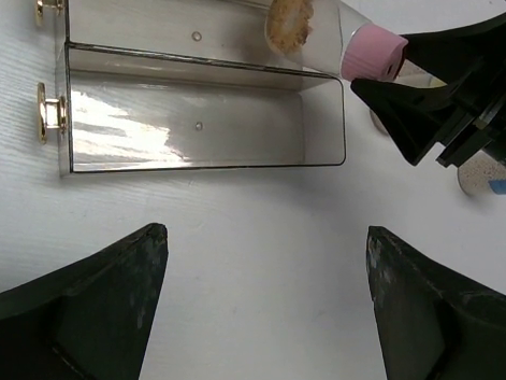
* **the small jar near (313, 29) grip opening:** 54 mm
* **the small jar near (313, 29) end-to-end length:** 114 mm
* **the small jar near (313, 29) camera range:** 322 mm
